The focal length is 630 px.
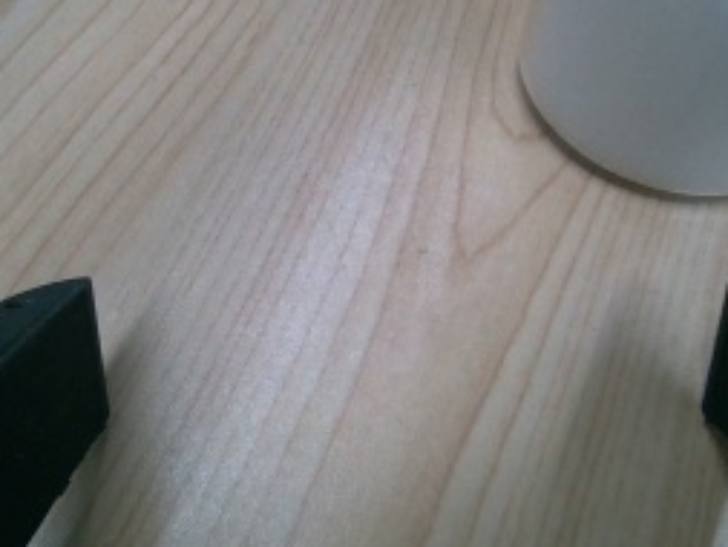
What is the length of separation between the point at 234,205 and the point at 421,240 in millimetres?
29

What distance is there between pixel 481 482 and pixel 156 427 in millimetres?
42

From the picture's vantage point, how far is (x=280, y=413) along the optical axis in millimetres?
81

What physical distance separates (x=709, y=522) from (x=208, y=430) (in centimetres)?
6.3

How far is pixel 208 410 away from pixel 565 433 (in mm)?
46

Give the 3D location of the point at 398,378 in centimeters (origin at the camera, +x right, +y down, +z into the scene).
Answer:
(0.4, 1.4, 8.4)

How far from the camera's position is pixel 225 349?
84 mm

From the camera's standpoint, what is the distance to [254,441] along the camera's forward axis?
3.12 inches

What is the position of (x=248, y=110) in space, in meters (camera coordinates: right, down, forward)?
(-0.019, -0.027, 0.102)

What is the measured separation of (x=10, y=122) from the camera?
9.9cm

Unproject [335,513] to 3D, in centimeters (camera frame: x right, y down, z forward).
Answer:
(-0.4, 2.9, 7.6)

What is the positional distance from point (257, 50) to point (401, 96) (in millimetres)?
27

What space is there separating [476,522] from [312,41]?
0.266 ft

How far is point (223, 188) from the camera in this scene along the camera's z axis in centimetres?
9.5

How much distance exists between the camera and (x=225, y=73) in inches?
4.13

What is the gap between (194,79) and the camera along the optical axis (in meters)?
0.104

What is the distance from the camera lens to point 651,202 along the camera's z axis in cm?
9.7

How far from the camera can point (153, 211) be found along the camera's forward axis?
93mm
